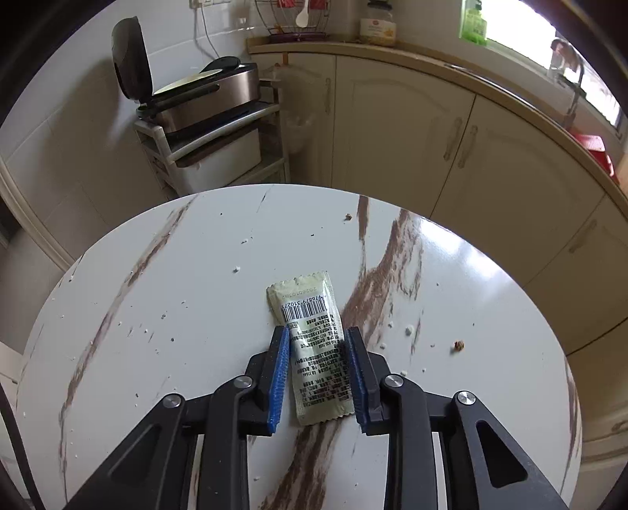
Range to the spot at pixel x=178, y=328? approximately 14.7 cm
Could you estimate how far the spot at pixel x=198, y=423 is from the camera? approximately 6.4 cm
In this photo, does the spot at pixel x=101, y=299 lie less than 7 cm from the point the shot was taken from? no
Work out how far the spot at pixel x=491, y=136 is from the camera's viewpoint. approximately 40.8 cm
Tell me how far it is between the spot at pixel x=198, y=423 and the spot at pixel x=491, y=136. approximately 69.7 cm
Say the depth of the spot at pixel x=230, y=373. approximately 13.2 cm
